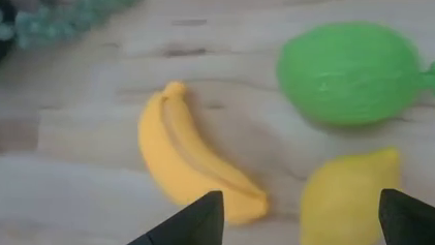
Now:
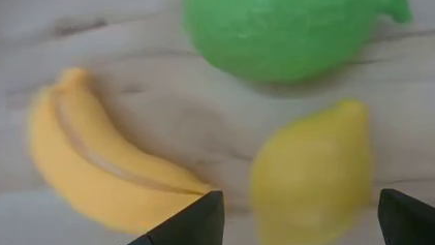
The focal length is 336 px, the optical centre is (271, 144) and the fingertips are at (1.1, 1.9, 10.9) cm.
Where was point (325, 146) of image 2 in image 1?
[364, 179]
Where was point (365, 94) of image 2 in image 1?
[401, 144]
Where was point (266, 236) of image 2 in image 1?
[309, 238]
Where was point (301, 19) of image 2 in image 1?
[365, 84]
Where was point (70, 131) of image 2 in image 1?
[170, 130]
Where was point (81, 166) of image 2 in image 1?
[174, 158]
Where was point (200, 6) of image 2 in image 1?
[294, 61]
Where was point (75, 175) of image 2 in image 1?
[169, 164]
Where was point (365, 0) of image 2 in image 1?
[412, 77]
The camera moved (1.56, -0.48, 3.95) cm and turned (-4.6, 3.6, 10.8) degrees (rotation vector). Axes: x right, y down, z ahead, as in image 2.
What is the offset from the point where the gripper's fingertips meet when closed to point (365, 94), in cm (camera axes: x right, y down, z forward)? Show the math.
In image 1: (401, 144)
Lens distortion: small
Corrected for the turn = (401, 144) rotated by (4.6, -3.6, -10.8) degrees = (373, 95)
Shift in x = 373 - 365 = 8 px, too small to triangulate
Depth by eye ≈ 14.2 cm
Right of the camera = (x - centre x) · depth / focal length = (365 - 271) · 14.2 / 336 = 4.0 cm
Down from the camera = (y - centre y) · depth / focal length = (94 - 144) · 14.2 / 336 = -2.1 cm
Offset = (right, down, depth) - fingertips = (4.0, -2.1, 14.2) - (1.1, 1.9, 10.9) = (2.9, -4.0, 3.3) cm
Is that point where the fingertips would close? no
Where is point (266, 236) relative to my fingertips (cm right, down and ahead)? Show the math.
In image 1: (309, 238)
Lens distortion: small
Corrected for the turn = (309, 238) rotated by (4.6, -3.6, -10.8) degrees = (301, 203)
Shift in x = 301 - 266 = 35 px
Pixels from centre = 301 - 271 = 30 px
Depth = (focal length · move right - pixels from centre · move ahead) / shift = (336 · 1.56 - 30 · 3.95) / 35 = (524.16 - 118.5) / 35 = 405.66 / 35 = 11.6 cm
Right of the camera = (x - centre x) · depth / focal length = (266 - 271) · 11.6 / 336 = -0.2 cm
Down from the camera = (y - centre y) · depth / focal length = (236 - 144) · 11.6 / 336 = 3.2 cm
Offset = (right, down, depth) - fingertips = (-0.2, 3.2, 11.6) - (1.1, 1.9, 10.9) = (-1.3, 1.3, 0.7) cm
Is that point where the fingertips would close? maybe
